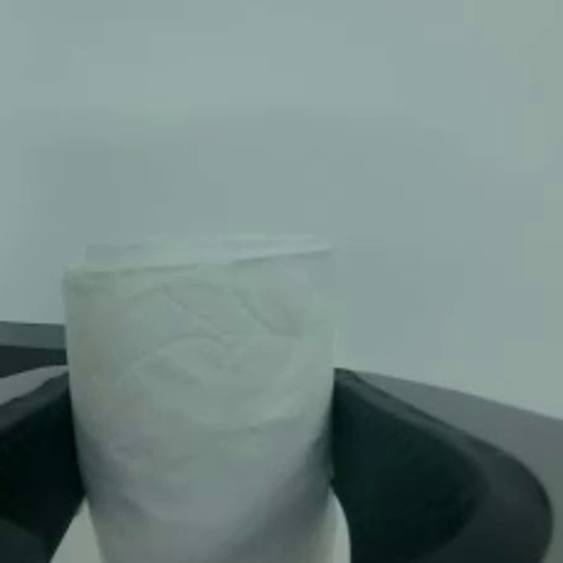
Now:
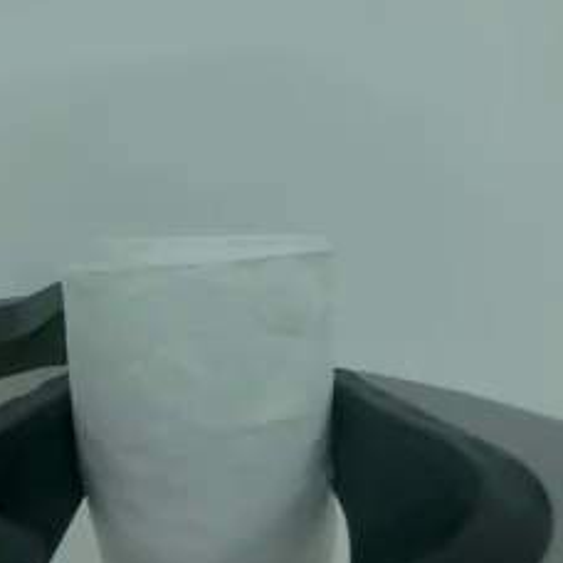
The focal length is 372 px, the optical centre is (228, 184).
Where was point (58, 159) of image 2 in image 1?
[167, 187]
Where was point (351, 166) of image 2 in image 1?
[463, 222]
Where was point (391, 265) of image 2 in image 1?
[489, 326]
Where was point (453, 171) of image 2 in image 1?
[555, 234]
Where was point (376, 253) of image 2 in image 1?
[477, 313]
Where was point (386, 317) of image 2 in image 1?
[478, 378]
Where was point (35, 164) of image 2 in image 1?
[143, 189]
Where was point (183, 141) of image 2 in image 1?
[300, 182]
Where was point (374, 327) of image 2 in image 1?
[465, 387]
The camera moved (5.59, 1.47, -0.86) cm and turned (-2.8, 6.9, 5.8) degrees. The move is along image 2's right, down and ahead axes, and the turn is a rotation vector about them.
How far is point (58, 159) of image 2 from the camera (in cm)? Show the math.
Same point in image 1: (167, 187)
Lens distortion: too large to triangulate
Depth ≈ 28.2 cm
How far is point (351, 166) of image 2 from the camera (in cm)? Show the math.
Same point in image 1: (463, 222)
Lens distortion: too large to triangulate
Depth ≈ 31.2 cm
